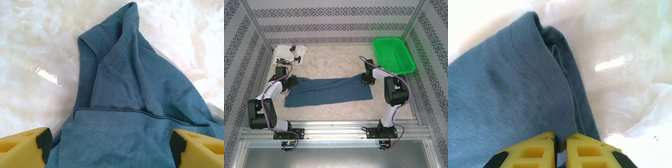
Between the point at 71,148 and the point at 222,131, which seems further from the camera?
the point at 222,131

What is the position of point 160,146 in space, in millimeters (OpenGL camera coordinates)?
(60, -72, -160)

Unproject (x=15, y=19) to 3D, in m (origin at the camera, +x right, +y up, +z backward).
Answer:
(-0.094, 0.065, -0.136)

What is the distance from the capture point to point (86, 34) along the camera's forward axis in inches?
5.84

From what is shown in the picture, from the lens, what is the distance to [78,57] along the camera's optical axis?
0.499 feet

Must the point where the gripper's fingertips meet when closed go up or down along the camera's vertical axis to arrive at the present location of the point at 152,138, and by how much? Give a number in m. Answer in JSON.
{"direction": "down", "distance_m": 0.027}

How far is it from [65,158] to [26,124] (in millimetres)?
54

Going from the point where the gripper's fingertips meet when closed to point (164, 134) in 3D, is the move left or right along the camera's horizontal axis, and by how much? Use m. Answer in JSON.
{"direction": "right", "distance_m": 0.064}

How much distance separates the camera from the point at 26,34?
139 mm

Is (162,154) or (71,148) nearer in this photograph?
(71,148)

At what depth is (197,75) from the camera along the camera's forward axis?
0.633 feet

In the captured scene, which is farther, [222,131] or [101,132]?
[222,131]

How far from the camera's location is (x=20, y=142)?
0.231 feet

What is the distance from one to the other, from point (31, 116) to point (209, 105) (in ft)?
0.777

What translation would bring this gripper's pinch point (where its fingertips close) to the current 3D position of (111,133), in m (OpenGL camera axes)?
(0.001, -0.016, -0.050)

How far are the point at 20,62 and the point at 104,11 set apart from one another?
10.6 cm

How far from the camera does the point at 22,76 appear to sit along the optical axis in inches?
5.48

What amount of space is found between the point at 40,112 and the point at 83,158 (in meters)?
0.066

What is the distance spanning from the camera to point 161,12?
0.175 m

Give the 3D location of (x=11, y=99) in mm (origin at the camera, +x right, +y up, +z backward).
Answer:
(-100, -15, -137)

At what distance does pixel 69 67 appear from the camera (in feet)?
0.493

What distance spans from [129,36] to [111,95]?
2.65 inches

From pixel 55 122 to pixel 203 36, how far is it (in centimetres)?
22.5

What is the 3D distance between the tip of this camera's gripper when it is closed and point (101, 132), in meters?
0.050

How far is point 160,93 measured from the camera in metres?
0.168
